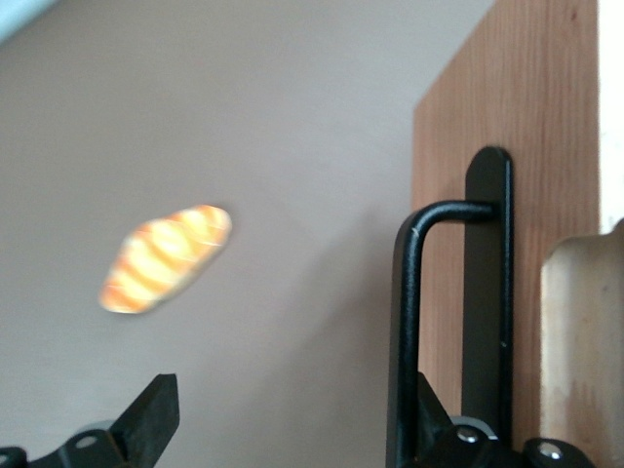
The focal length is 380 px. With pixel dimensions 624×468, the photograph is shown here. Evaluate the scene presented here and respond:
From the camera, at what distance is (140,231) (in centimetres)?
34.4

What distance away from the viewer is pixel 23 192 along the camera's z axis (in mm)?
355

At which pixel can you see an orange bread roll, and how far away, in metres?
[167,258], 0.342 metres

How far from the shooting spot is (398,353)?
12.6 centimetres

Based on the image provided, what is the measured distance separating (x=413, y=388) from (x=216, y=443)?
296mm

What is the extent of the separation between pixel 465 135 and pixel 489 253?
0.211ft

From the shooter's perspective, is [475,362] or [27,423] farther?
[27,423]

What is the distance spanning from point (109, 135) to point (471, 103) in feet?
1.089

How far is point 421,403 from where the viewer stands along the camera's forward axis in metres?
0.120

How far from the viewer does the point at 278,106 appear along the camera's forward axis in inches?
14.69

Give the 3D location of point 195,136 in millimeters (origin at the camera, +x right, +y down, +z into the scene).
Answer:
(-116, -101, 367)

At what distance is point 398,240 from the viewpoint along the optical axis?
0.141m

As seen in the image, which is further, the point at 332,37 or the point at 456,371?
the point at 332,37

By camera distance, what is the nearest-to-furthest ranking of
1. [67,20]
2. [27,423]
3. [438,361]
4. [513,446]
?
[513,446] → [438,361] → [27,423] → [67,20]

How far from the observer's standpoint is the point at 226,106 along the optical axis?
1.216ft

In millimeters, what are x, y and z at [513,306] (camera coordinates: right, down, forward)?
(70, 24, 133)

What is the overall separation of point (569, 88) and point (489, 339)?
0.290 feet

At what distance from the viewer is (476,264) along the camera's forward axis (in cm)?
15.4
